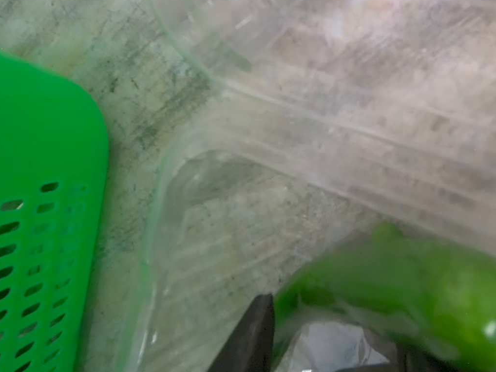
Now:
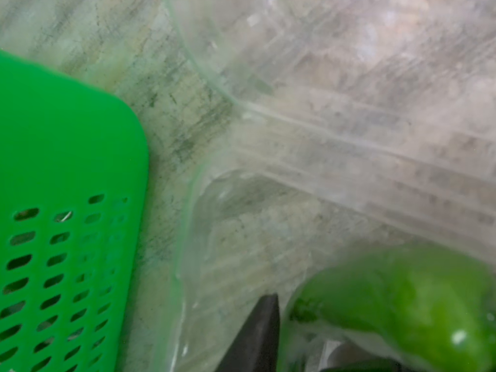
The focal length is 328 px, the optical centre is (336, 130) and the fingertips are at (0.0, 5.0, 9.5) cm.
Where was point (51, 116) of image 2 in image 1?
out of view
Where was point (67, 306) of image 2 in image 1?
[18, 301]
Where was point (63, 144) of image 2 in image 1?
[11, 129]
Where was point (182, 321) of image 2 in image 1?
[152, 308]
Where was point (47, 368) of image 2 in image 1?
out of view
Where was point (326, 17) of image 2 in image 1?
[293, 1]
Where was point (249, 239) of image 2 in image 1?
[216, 227]
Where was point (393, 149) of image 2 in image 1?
[368, 130]
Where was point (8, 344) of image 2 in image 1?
out of view
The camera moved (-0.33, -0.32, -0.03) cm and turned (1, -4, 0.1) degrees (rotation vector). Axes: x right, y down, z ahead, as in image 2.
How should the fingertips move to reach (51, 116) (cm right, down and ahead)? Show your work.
In image 1: out of view, so can't triangulate
Depth by eye ≈ 11.5 cm
Right of the camera = (x − centre x) × depth ÷ focal length = (51 − 336) × 11.5 ÷ 328 = -10.0 cm
Down from the camera = (y − centre y) × depth ÷ focal length = (116 − 130) × 11.5 ÷ 328 = -0.5 cm
From the fingertips = (right, down, depth) − fingertips = (-10.0, -0.5, 11.5) − (0.0, 5.0, 9.5) = (-10.0, -5.5, 2.0) cm
If I closed now, would that point be between the fingertips? no
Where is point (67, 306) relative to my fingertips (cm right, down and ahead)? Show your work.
In image 1: (18, 301)
Lens distortion: small, but non-square pixels can throw off triangulation
Depth by eye ≈ 12.6 cm
Right of the camera ≈ -10.4 cm
Down from the camera ≈ 6.4 cm
From the fingertips = (right, down, depth) − fingertips = (-10.4, 6.4, 12.6) − (0.0, 5.0, 9.5) = (-10.4, 1.4, 3.1) cm
If I closed now, would that point be between the fingertips? no
